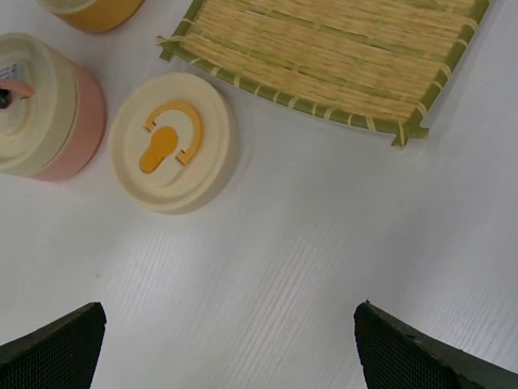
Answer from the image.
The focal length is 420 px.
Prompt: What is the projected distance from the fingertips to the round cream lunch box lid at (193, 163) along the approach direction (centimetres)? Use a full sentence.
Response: Projected onto the approach axis, the distance from the fingertips to the round cream lunch box lid at (193, 163) comes to 19.0cm.

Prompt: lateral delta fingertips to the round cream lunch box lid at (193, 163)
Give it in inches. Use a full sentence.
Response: The left/right displacement of the round cream lunch box lid at (193, 163) relative to the tool tip is 1.2in to the left.

